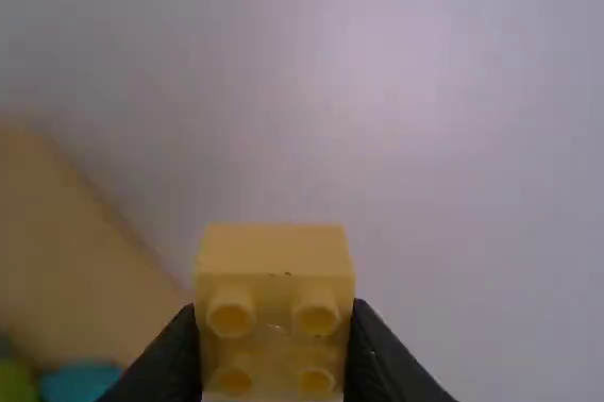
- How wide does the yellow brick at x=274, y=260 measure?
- About 3.1 cm across.
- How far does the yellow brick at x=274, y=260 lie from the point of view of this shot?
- Somewhere near 8.5 cm.
